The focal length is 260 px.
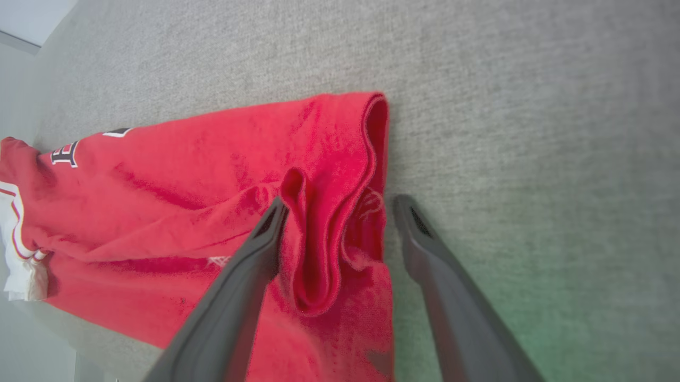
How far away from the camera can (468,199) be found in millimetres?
87

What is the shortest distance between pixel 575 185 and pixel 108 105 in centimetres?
29.3

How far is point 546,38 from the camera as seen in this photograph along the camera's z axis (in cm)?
8.0

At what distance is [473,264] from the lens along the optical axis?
8.5 centimetres

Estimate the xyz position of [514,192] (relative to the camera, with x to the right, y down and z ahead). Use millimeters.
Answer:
(56, 2, 81)

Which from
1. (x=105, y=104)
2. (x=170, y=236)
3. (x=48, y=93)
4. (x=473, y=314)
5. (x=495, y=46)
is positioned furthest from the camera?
(x=48, y=93)

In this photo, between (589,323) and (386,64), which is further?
(386,64)

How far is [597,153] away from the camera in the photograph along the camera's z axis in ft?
0.237

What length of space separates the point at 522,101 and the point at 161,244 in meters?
0.168

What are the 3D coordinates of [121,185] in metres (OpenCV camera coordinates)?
(-0.137, 0.000, 0.161)

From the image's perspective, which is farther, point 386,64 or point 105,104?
point 105,104

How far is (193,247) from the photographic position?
0.410 ft

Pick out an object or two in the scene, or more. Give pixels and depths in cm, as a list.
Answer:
- garment (212,175): 13.0 cm

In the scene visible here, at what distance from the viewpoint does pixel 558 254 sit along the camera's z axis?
7.5cm

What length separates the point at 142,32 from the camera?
19.4 cm

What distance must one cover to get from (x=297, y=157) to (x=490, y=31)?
0.083m

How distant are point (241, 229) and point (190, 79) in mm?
102

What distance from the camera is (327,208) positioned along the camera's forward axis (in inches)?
3.66
